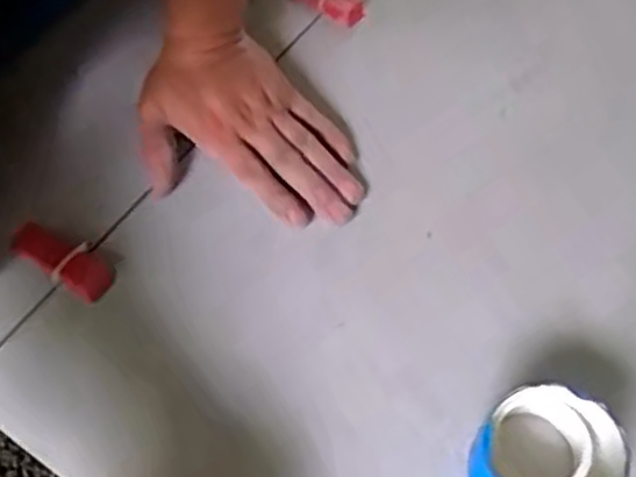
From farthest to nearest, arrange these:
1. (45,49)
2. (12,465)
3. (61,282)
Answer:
(45,49) → (61,282) → (12,465)

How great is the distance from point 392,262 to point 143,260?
159 mm

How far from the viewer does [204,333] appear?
50.0 cm

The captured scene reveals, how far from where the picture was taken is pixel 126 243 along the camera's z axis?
1.716 feet

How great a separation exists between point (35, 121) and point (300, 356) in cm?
27.4

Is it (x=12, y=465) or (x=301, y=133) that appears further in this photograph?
(x=301, y=133)

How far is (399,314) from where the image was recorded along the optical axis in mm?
499

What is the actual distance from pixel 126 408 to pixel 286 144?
0.20m

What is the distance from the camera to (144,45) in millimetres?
595

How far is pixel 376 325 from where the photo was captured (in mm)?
496

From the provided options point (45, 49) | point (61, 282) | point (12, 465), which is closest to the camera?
point (12, 465)

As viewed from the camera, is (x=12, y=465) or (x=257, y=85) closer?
(x=12, y=465)

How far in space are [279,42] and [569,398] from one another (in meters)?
0.36

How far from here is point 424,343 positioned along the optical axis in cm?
49.2

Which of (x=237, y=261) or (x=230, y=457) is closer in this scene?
(x=230, y=457)

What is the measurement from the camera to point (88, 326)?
0.50 m

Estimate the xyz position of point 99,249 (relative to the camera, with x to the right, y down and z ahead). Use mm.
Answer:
(-140, 7, 518)

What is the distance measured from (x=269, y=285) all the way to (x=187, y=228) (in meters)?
0.07

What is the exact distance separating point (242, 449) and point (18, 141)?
290 millimetres

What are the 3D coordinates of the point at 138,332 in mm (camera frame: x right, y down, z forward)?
(-111, 58, 501)

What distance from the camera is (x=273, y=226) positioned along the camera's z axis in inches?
20.81

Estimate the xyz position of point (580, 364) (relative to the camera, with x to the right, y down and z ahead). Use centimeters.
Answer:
(15.7, 7.6, 49.2)

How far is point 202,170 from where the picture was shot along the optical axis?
0.54 metres
